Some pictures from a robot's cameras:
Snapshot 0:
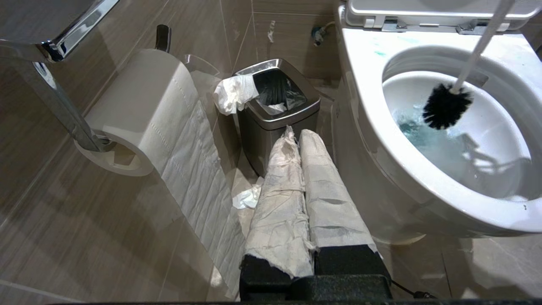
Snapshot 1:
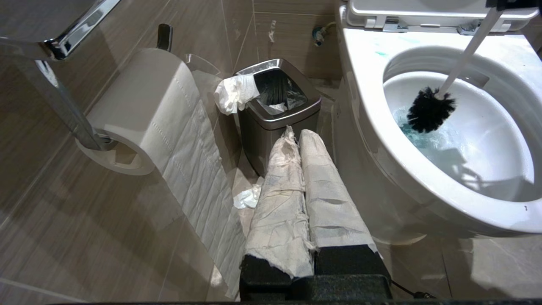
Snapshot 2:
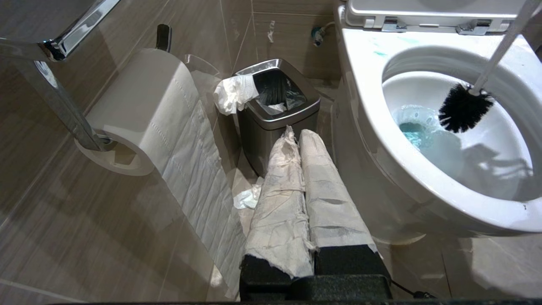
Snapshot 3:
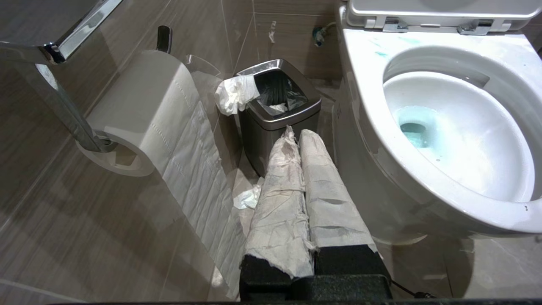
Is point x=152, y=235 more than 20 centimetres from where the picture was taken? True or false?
True
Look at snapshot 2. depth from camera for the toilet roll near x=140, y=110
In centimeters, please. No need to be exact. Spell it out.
Twenty-two centimetres
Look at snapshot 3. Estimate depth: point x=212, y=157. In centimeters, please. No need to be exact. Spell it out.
Thirty-five centimetres
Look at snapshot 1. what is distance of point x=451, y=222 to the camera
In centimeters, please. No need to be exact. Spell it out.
Forty-one centimetres
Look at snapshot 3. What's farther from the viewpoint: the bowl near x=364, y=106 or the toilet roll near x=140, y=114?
The bowl
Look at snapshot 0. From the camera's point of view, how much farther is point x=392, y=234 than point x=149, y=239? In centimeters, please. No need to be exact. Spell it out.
Thirty-five centimetres
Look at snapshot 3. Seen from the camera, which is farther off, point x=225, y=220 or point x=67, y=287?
Point x=225, y=220
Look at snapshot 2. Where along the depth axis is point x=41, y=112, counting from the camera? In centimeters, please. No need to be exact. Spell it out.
Twenty-two centimetres
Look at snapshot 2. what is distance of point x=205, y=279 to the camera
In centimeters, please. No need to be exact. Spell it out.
Seventy-one centimetres
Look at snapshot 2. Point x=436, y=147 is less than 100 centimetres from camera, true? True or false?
True
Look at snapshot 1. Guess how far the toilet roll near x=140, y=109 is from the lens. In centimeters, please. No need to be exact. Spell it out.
Twenty-two centimetres
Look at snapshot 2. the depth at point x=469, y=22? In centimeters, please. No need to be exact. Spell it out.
Sixty-one centimetres
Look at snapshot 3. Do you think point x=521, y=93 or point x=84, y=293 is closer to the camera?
Point x=84, y=293
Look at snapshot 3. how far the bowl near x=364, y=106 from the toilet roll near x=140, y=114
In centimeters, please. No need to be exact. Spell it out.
Thirty-nine centimetres
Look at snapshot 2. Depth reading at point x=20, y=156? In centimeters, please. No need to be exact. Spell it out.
Twenty-one centimetres
